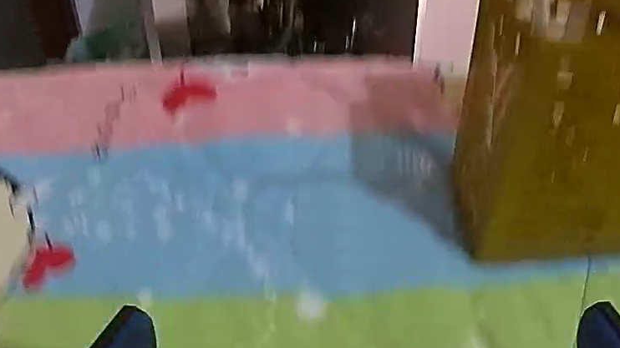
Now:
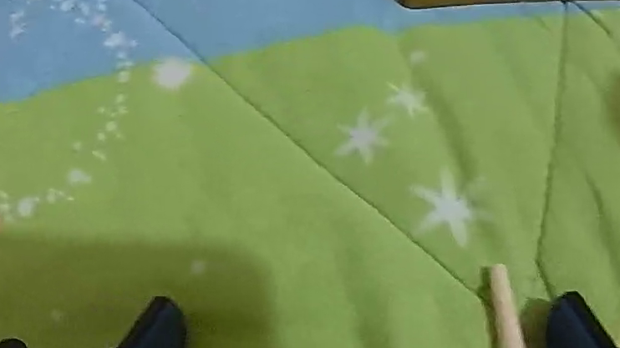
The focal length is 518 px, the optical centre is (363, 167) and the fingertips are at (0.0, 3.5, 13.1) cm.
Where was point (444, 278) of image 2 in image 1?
out of view
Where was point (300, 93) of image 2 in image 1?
[403, 335]
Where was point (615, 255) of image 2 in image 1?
out of view
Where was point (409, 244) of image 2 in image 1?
out of view
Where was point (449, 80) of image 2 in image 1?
[502, 332]
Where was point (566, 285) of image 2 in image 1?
out of view
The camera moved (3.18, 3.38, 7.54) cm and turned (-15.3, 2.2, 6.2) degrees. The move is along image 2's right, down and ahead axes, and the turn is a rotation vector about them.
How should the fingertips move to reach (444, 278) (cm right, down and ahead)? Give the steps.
Same point in image 1: out of view, so can't triangulate
Depth by eye: about 11.9 cm
Right of the camera = (x - centre x) * depth / focal length = (444 - 363) * 11.9 / 518 = 1.9 cm
Down from the camera = (y - centre y) * depth / focal length = (278 - 167) * 11.9 / 518 = 2.6 cm
From the fingertips = (right, down, depth) - fingertips = (1.9, 2.6, 11.9) - (0.0, 3.5, 13.1) = (1.9, -0.9, -1.2) cm
Would closing now pinch that exact spot? maybe
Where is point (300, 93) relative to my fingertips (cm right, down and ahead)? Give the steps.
Same point in image 1: (403, 335)
Lens distortion: too large to triangulate
Depth by eye: about 15.3 cm
Right of the camera = (x - centre x) * depth / focal length = (300 - 363) * 15.3 / 518 = -1.9 cm
Down from the camera = (y - centre y) * depth / focal length = (93 - 167) * 15.3 / 518 = -2.2 cm
From the fingertips = (right, down, depth) - fingertips = (-1.9, -2.2, 15.3) - (0.0, 3.5, 13.1) = (-1.9, -5.7, 2.2) cm
Would closing now pinch that exact spot? no
